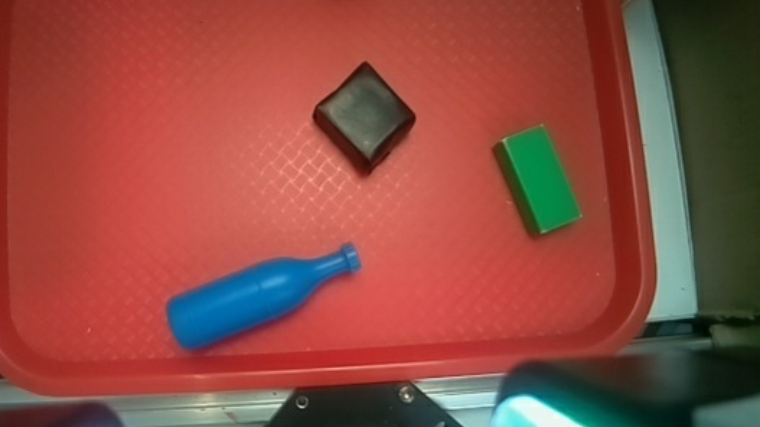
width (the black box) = 4.8cm
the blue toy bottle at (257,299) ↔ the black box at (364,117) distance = 12.7cm
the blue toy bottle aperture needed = 3.4cm
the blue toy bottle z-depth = 27.1cm
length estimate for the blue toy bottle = 11.7cm
